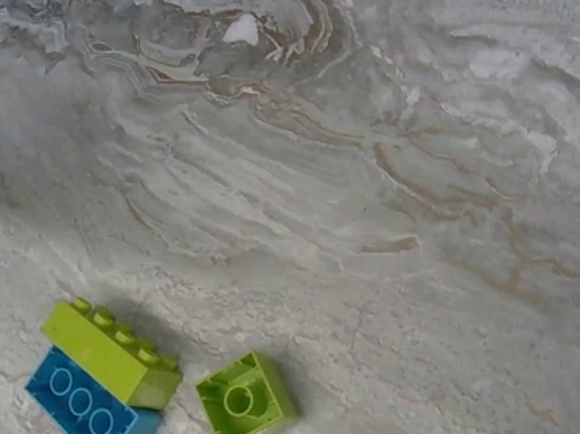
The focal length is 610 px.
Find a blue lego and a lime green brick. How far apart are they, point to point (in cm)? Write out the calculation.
Blue lego: pixel (109, 430), depth ≈ 27.6 cm
Lime green brick: pixel (103, 344), depth ≈ 27.5 cm
Gap in the image plane ≈ 3.9 cm
Depth gap = 27.6 - 27.5 = 0.1 cm
Straight-line distance = sqrt(gap in the image plane^2 + depth gap^2) = sqrt(3.9^2 + 0.1^2) = 3.9 cm
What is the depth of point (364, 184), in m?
0.28
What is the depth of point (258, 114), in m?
0.31
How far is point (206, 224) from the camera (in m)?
0.30
